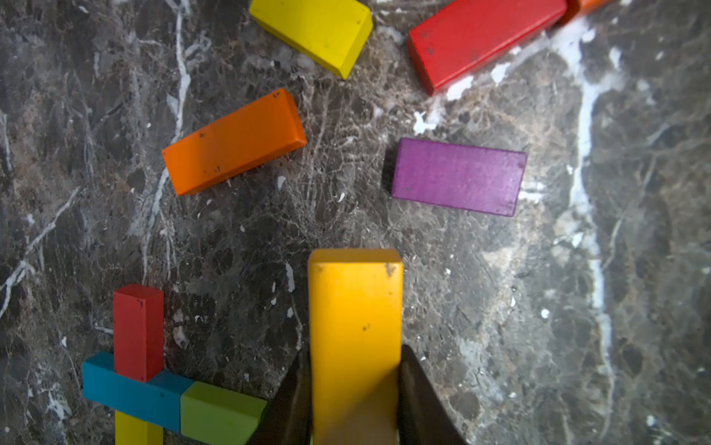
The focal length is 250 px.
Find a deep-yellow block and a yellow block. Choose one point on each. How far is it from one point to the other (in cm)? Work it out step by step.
Deep-yellow block: pixel (137, 427), depth: about 18.7 cm
Yellow block: pixel (354, 277), depth: about 7.6 cm
Difference across the image: about 20.7 cm
Depth difference = 18.7 - 7.6 = 11.1 cm
Distance = sqrt(difference across the image^2 + depth difference^2) = sqrt(20.7^2 + 11.1^2) = 23.5 cm
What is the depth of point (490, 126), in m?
0.129
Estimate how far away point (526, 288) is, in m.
0.134
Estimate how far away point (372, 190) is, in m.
0.145
